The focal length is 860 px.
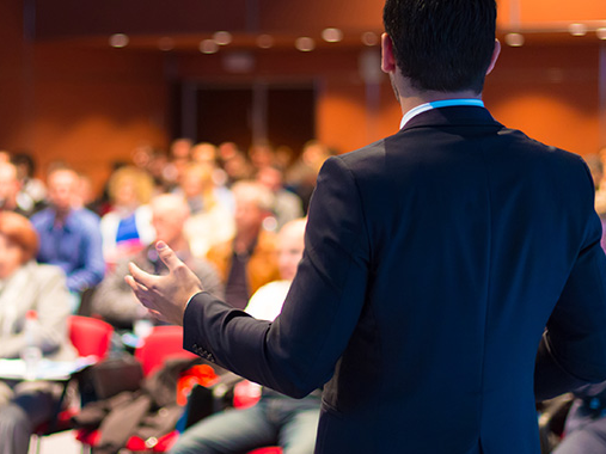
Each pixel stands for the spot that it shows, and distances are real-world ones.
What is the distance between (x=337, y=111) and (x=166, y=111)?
2778 mm

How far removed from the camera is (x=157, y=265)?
499 centimetres

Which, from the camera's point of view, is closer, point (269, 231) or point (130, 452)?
point (130, 452)

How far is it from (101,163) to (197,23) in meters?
2.98

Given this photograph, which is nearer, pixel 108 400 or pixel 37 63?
pixel 108 400

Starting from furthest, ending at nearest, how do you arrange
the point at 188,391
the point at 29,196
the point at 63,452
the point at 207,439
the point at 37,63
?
the point at 37,63 > the point at 29,196 > the point at 63,452 > the point at 188,391 > the point at 207,439

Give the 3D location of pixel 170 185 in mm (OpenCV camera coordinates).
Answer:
(-1345, -418, 8712)

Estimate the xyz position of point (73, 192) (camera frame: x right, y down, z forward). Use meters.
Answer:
(-1.70, -0.25, 6.34)

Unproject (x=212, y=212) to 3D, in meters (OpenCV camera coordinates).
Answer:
(-0.73, -0.12, 6.88)

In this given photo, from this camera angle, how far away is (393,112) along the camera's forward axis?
1330 cm

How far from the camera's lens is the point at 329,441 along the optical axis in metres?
1.29

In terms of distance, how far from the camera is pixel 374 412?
48.7 inches

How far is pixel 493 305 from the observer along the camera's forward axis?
1.25 m

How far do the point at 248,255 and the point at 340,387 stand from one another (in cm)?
398

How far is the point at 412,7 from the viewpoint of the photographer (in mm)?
1226

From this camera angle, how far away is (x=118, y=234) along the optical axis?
701 cm

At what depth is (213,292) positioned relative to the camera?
177 inches

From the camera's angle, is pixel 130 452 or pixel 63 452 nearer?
pixel 130 452

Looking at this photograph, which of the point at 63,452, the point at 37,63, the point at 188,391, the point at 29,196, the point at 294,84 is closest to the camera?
the point at 188,391

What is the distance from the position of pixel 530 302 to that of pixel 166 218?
3.78m

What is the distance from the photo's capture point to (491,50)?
128 cm

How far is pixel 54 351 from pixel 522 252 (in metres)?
3.13

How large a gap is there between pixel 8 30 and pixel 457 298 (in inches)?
409
